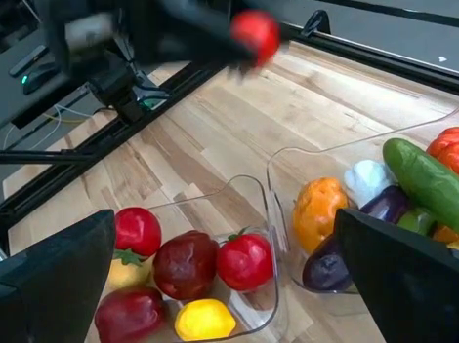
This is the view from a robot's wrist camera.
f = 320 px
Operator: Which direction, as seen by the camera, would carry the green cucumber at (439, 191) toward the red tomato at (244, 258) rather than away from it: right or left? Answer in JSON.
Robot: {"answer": "left"}
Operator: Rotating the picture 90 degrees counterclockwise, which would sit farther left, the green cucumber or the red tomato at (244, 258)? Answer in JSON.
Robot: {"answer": "the green cucumber"}
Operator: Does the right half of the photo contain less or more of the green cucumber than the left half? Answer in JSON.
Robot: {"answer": "more"}
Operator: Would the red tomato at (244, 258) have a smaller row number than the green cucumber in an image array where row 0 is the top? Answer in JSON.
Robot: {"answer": "no"}
